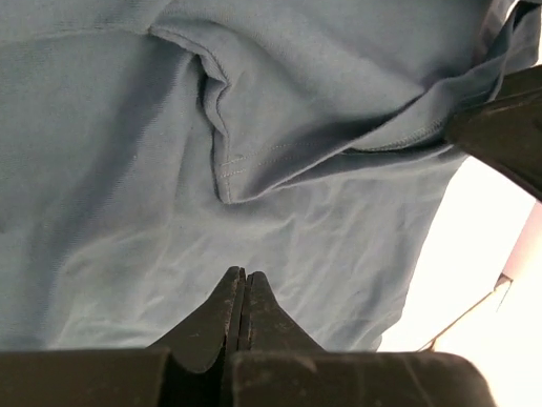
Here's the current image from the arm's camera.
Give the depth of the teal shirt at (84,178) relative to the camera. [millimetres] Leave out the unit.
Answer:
141
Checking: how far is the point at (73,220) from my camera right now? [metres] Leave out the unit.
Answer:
0.143
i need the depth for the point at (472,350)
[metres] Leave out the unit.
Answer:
0.759
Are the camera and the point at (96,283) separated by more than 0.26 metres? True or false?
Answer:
False
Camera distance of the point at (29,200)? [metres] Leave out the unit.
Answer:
0.135
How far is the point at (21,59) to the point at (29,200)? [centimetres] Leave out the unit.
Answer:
4.5
